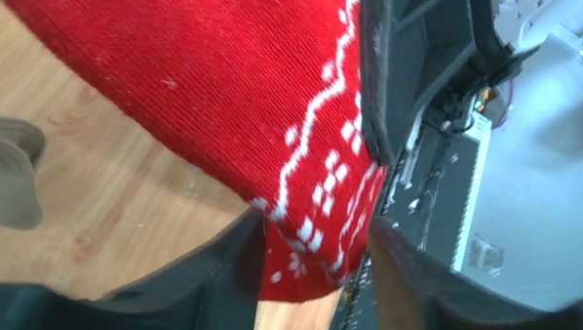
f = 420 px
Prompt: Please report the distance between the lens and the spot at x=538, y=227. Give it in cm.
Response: about 61.7 centimeters

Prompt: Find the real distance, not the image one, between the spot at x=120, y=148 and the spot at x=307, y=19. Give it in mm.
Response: about 426 millimeters

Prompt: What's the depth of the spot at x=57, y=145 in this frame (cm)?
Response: about 45.7 centimeters

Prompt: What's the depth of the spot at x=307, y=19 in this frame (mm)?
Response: about 95 millimeters

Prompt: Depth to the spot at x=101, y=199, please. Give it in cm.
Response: about 45.3 centimeters

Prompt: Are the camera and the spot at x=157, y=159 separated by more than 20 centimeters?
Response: yes

